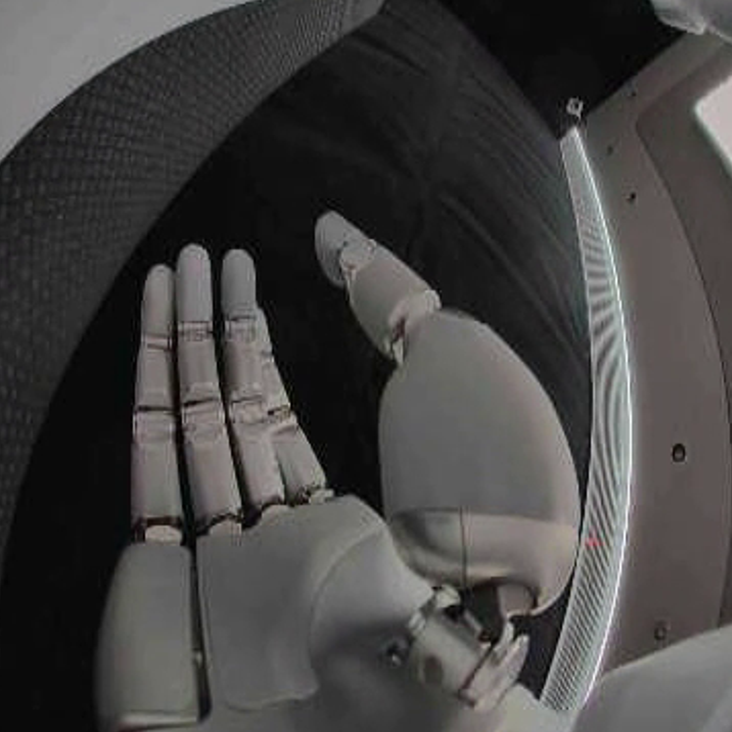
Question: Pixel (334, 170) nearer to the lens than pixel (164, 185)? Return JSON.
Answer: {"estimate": false}

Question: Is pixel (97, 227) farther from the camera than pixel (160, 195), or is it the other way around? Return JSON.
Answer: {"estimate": "pixel (160, 195)"}

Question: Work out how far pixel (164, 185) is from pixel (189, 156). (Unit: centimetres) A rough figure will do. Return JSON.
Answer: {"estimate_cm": 4}

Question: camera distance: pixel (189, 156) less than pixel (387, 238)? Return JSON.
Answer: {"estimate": true}

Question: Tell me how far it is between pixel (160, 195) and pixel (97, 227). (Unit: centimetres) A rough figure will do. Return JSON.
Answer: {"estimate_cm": 8}

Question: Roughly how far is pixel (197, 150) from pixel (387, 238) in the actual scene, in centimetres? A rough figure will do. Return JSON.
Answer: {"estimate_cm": 59}

